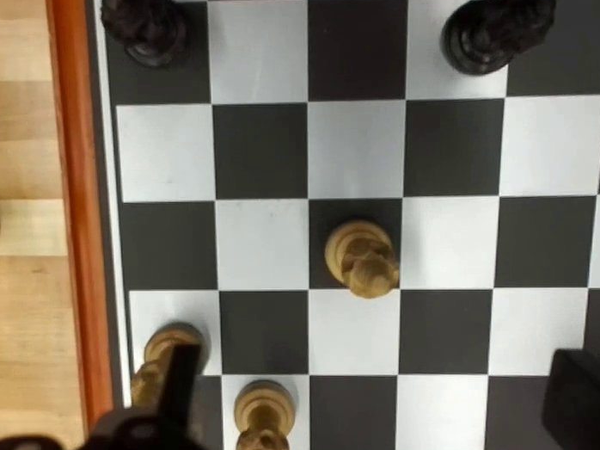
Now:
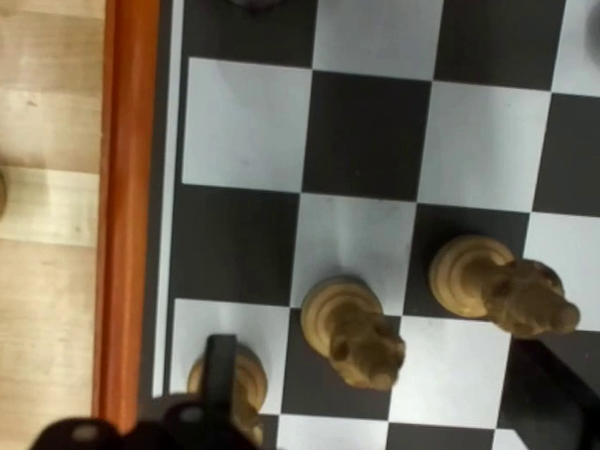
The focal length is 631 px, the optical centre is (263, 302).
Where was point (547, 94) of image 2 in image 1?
[402, 102]
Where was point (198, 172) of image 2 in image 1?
[134, 193]
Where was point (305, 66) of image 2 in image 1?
[206, 102]
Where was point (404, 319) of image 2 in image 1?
[310, 292]
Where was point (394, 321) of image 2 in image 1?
[302, 294]
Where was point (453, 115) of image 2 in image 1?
[328, 127]
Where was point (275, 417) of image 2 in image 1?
[218, 378]
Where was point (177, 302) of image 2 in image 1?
[131, 294]
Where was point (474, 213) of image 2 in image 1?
[356, 203]
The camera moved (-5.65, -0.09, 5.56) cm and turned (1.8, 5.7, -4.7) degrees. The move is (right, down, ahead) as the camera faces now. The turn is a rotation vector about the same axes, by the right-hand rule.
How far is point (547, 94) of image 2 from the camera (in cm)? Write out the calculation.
Match in image 1: (402, 102)
Lens distortion: small
With the camera's turn undone = (402, 102) rotated by (-1.8, -5.7, 4.7) degrees = (351, 136)
Shift in x = 351 - 547 = -196 px
Pixels from centre = 351 - 263 = 88 px
Depth = (focal length * move right - pixels from centre * move ahead) / shift = (631 * (-5.65) - 88 * 5.56) / (-196) = (-3565.15 - 489.28) / (-196) = -4054.43 / (-196) = 20.7 cm
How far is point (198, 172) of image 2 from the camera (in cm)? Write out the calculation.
Match in image 1: (134, 193)
Lens distortion: small
With the camera's turn undone = (134, 193) rotated by (-1.8, -5.7, 4.7) degrees = (77, 198)
Shift in x = 77 - 198 = -121 px
Pixels from centre = 77 - 263 = -186 px
Depth = (focal length * move right - pixels from centre * move ahead) / shift = (631 * (-5.65) - (-186) * 5.56) / (-121) = (-3565.15 - (-1034.16)) / (-121) = -2530.99 / (-121) = 20.9 cm
